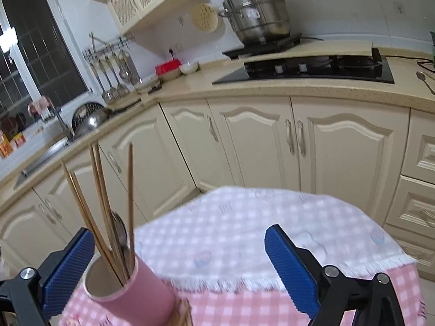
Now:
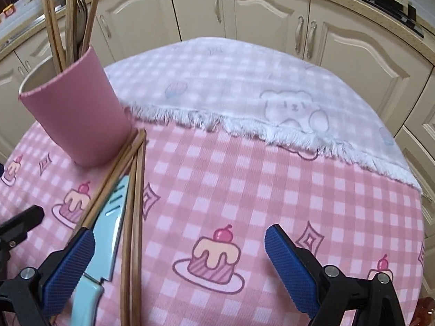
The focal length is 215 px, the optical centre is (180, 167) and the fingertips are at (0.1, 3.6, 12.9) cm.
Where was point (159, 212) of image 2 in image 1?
out of view
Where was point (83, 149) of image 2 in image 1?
[144, 321]
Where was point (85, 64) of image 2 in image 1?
[138, 277]
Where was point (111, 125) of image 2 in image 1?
[163, 304]
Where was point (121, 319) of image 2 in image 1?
out of view
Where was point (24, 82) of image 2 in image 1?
[84, 281]
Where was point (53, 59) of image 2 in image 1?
[103, 259]
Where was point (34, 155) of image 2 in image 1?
[92, 317]
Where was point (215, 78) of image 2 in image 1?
[232, 241]
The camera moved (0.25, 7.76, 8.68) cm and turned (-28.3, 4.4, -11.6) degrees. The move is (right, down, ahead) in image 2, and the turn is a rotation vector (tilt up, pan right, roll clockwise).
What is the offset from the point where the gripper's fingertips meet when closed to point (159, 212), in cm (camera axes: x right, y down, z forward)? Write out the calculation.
Match in image 1: out of view, so can't triangulate
Depth ~ 17.9 cm
Right of the camera = (x - centre x) * depth / focal length = (159 - 180) * 17.9 / 215 = -1.7 cm
Down from the camera = (y - centre y) * depth / focal length = (212 - 167) * 17.9 / 215 = 3.7 cm
Offset = (right, down, depth) - fingertips = (-1.7, 3.7, 17.9) - (0.1, 3.6, 12.9) = (-1.8, 0.1, 5.0) cm
If I closed now, would that point be between the fingertips? no
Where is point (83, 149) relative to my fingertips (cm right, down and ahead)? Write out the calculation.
Match in image 1: (144, 321)
Lens distortion: too large to triangulate
Depth ~ 19.7 cm
Right of the camera ~ -9.6 cm
Down from the camera ~ -1.8 cm
Offset = (right, down, depth) - fingertips = (-9.6, -1.8, 19.7) - (0.1, 3.6, 12.9) = (-9.7, -5.4, 6.8) cm
If I closed now, would that point be between the fingertips? no
